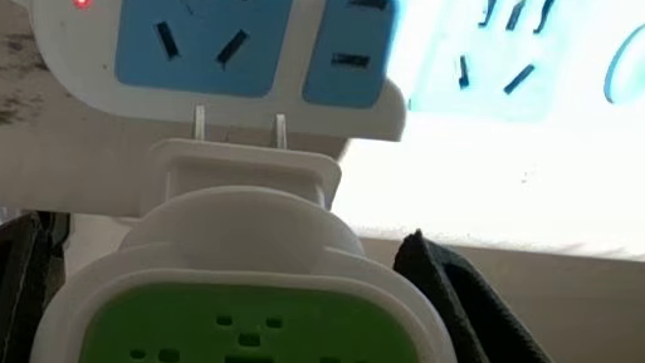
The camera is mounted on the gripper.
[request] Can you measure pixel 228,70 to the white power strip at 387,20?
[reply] 3.5 cm.
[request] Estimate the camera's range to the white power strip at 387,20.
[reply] 18.2 cm.
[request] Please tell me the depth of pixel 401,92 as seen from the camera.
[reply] 19.0 cm.
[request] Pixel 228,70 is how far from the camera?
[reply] 17.8 cm.
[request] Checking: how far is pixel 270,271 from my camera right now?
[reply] 9.9 cm.
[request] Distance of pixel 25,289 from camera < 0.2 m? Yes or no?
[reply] Yes.
